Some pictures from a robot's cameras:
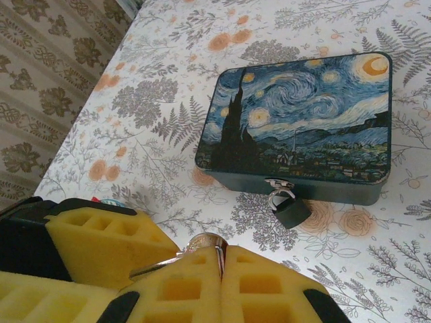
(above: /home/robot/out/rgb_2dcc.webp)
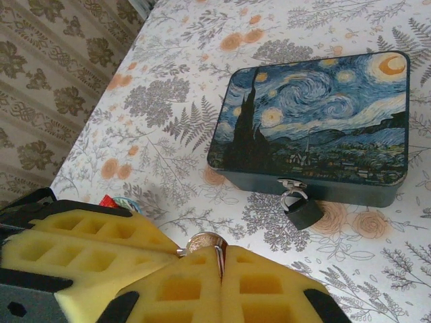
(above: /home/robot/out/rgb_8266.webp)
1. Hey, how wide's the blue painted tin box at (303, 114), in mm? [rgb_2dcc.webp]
Just about 176 mm.
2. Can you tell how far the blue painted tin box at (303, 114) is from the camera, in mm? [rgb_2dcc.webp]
Roughly 244 mm.
